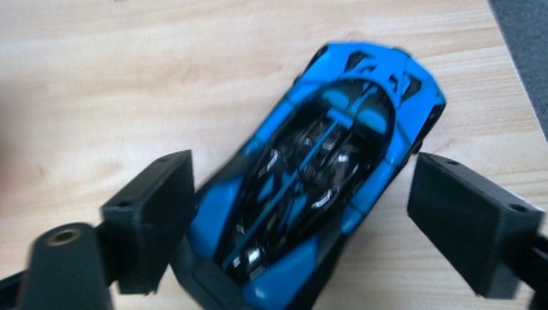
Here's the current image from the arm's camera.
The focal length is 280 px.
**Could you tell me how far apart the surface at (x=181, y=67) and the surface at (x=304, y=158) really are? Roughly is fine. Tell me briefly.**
Somewhere around 5 inches.

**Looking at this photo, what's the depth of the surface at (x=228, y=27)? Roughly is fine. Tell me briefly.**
Roughly 8 inches.

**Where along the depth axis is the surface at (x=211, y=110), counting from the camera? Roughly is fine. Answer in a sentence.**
That's 7 inches.

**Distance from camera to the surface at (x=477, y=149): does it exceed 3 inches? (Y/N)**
Y.

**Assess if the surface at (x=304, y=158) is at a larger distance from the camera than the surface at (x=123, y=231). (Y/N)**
Y.

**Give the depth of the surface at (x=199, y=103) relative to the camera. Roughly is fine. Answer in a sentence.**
The depth is 7 inches.

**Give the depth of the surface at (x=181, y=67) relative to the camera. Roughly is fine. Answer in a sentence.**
It's 7 inches away.

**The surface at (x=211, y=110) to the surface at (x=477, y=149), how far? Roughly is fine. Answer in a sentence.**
I get 6 inches.

